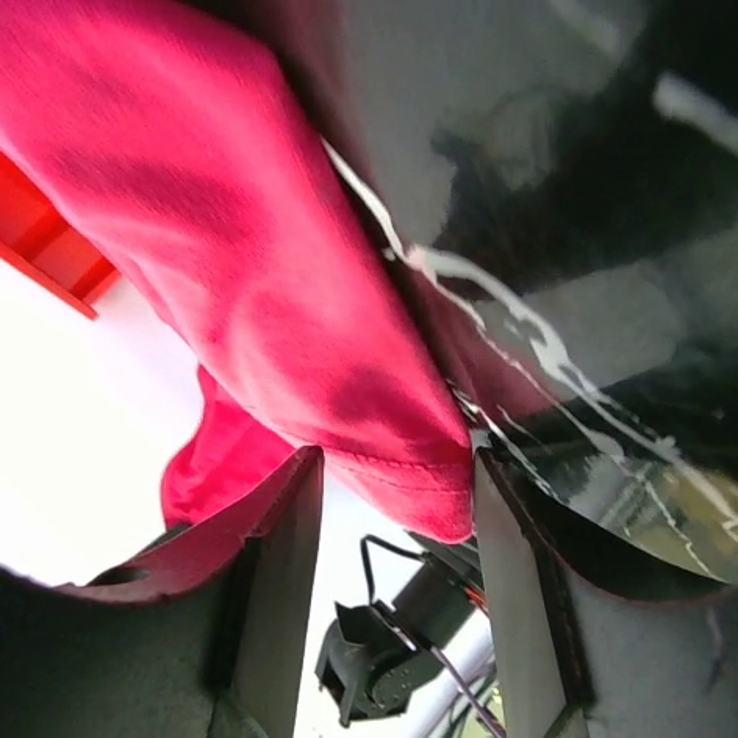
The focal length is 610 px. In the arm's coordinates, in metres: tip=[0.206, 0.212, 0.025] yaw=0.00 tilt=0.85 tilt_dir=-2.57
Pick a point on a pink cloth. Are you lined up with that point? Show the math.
Pink cloth: at (149, 116)
Spot straight below the gripper: (396, 461)
Offset right in the picture ~ -0.051 m
Offset up in the picture ~ 0.075 m
Picture right, in the arm's axes = (cos(yaw), sin(yaw)) = (cos(0.00), sin(0.00)) = (1.000, 0.000)
Picture up, in the arm's axes = (-sin(yaw), cos(yaw)) = (0.000, 1.000)
Move = offset right * picture right + offset up * picture up = -0.051 * (1.000, 0.000) + 0.075 * (0.000, 1.000) = (-0.051, 0.075) m
Goal = tip + move = (0.206, 0.212) + (-0.051, 0.075) = (0.155, 0.287) m
Length of the move = sqrt((-0.051)**2 + 0.075**2) = 0.091 m
Lined up (within 0.02 m)? 0.091 >= 0.02, so no
